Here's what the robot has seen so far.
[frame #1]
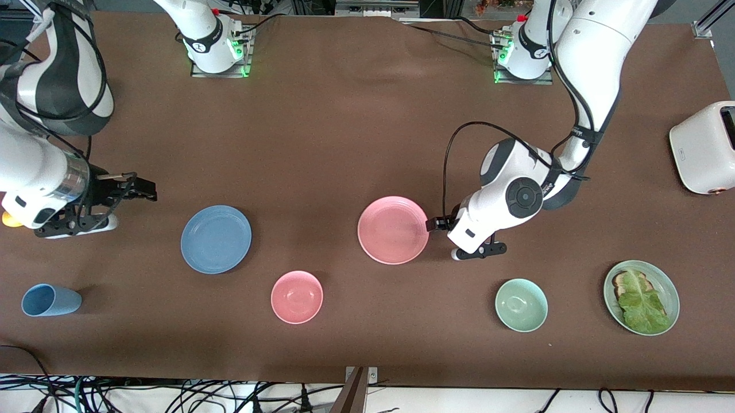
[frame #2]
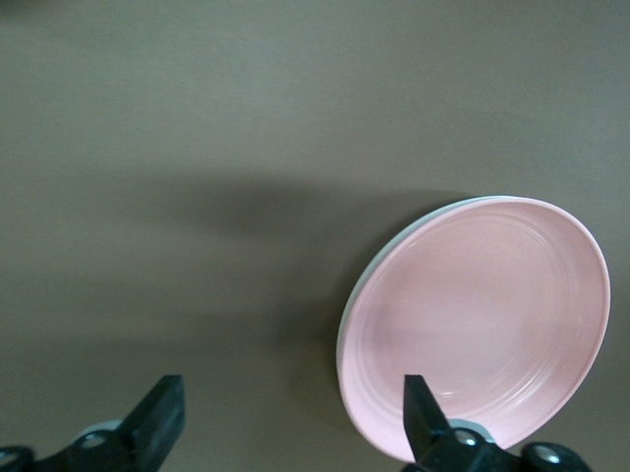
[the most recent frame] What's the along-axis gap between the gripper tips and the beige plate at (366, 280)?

8 cm

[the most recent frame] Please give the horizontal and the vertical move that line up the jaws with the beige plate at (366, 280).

4 cm right; 3 cm up

